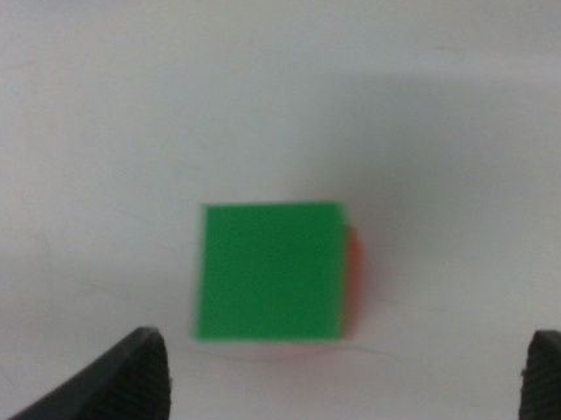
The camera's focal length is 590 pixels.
### distance left right from fingers to the green cube at pixel (x=271, y=288) in inches? Number only. Positive means right.
-0.8

